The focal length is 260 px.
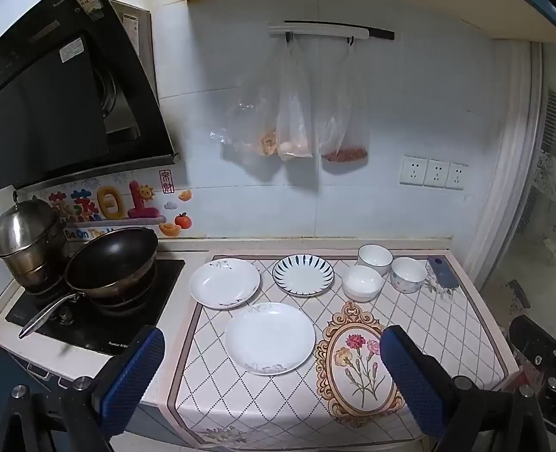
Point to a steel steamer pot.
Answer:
(29, 238)

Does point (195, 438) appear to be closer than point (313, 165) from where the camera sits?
Yes

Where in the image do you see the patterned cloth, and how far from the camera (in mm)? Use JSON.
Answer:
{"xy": [440, 331], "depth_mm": 556}

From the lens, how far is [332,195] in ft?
2.59

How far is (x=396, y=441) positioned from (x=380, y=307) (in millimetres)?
420

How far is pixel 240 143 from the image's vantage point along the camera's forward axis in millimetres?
641

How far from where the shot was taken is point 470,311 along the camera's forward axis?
0.60 m

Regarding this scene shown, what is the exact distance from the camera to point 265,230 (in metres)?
0.86

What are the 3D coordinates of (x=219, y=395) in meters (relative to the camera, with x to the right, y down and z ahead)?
(-0.120, 0.343, 0.446)

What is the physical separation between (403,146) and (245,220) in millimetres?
542

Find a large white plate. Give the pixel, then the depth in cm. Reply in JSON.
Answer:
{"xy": [270, 338], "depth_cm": 57.7}

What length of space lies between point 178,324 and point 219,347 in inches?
5.40

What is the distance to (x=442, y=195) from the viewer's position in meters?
0.76

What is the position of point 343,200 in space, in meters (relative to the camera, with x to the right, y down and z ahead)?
(0.203, -0.080, 0.797)

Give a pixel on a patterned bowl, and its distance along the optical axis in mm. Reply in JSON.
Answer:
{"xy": [408, 274], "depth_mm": 700}

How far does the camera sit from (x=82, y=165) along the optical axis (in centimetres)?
64.2

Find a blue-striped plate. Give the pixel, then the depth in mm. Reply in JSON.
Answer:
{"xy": [303, 274], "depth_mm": 777}

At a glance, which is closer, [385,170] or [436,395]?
[436,395]

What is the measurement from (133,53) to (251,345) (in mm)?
692

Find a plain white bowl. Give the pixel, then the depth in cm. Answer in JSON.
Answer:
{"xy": [362, 284], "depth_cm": 67.4}

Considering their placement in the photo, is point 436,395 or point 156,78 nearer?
point 436,395

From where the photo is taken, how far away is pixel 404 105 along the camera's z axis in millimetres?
624

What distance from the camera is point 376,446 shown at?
20.45 inches
